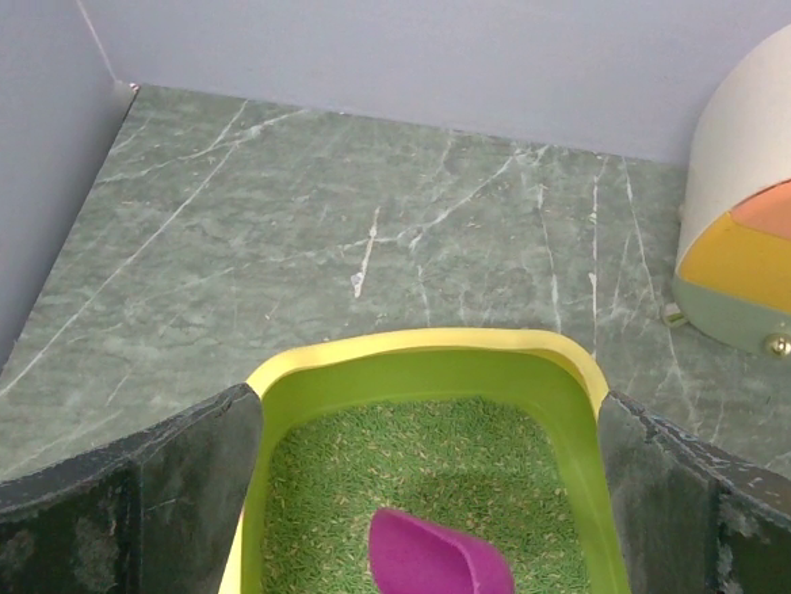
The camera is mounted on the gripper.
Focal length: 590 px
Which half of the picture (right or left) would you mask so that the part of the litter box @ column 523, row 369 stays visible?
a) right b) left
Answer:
b
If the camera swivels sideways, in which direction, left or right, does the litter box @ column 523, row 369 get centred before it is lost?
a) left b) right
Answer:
b
